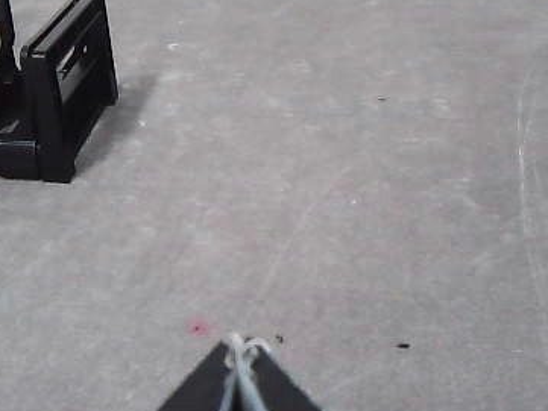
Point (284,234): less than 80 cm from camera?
yep
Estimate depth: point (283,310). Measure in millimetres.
311 mm
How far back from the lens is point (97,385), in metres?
0.272 m
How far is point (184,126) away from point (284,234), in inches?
5.4 in
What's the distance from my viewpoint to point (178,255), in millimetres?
343 mm
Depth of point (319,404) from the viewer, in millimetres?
267 mm
